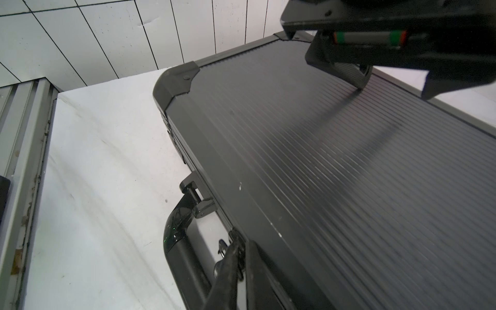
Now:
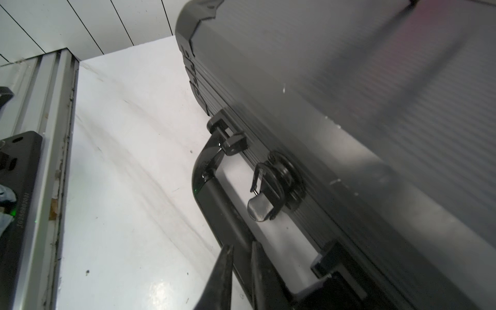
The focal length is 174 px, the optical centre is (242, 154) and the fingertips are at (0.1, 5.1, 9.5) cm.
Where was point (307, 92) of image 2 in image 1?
[258, 194]
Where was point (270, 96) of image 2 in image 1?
[229, 188]
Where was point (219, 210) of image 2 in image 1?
[188, 273]
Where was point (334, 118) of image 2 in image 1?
[277, 226]
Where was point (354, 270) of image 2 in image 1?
out of view
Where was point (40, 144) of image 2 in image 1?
[7, 188]
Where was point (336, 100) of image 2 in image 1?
[281, 203]
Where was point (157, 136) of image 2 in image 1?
[133, 182]
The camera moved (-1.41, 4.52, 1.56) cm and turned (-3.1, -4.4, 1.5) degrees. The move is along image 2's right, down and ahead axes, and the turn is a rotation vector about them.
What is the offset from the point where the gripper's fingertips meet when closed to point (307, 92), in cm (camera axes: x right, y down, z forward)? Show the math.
Match in image 1: (258, 194)
Lens distortion: small
Without the rotation = (258, 194) rotated by (3.1, 4.4, -1.5) degrees = (272, 184)
Shift in y = 184 - 92 = 92 px
Pixels from centre = 184 - 154 = 30 px
Depth = (focal length * move down - pixels from centre * move ahead) / shift = (174 * 4.52 - 30 * 1.56) / 92 = (786.48 - 46.8) / 92 = 739.68 / 92 = 8.0 cm
Right of the camera ~ 3.0 cm
Down from the camera ~ -2.7 cm
Offset = (right, down, depth) - fingertips = (3.0, -2.7, 8.0) - (0.1, 5.1, 9.5) = (2.9, -7.8, -1.5) cm
Is that point where the fingertips would close? no
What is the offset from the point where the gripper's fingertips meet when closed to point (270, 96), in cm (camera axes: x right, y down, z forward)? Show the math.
Match in image 1: (229, 188)
Lens distortion: small
Without the rotation = (229, 188) rotated by (3.1, 4.4, -1.5) degrees = (243, 178)
Shift in y = 178 - 96 = 82 px
Pixels from centre = 178 - 154 = 24 px
Depth = (focal length * move down - pixels from centre * move ahead) / shift = (174 * 4.52 - 24 * 1.56) / 82 = (786.48 - 37.44) / 82 = 749.04 / 82 = 9.1 cm
Right of the camera ~ 1.5 cm
Down from the camera ~ -2.8 cm
Offset = (right, down, depth) - fingertips = (1.5, -2.8, 9.1) - (0.1, 5.1, 9.5) = (1.4, -7.9, -0.4) cm
Is that point where the fingertips would close? no
